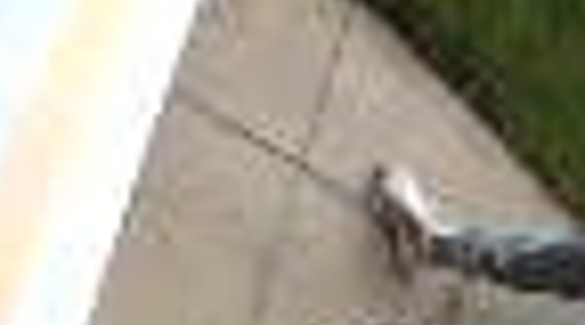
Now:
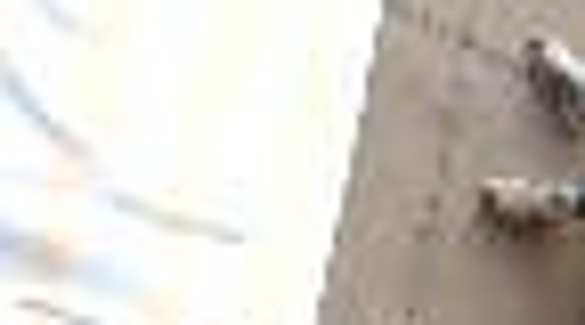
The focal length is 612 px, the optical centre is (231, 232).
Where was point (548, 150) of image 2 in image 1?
[376, 287]
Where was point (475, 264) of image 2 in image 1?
out of view
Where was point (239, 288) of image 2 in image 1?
out of view
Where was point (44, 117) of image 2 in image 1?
out of view
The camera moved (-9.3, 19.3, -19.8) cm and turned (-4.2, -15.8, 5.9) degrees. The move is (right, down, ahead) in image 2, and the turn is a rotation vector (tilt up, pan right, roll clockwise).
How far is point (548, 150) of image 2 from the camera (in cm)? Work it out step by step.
Same point in image 1: (376, 287)
Lens distortion: too large to triangulate
Estimated depth ≈ 146.7 cm
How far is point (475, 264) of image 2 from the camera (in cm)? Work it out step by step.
Same point in image 1: out of view, so can't triangulate
Estimated depth ≈ 139.8 cm
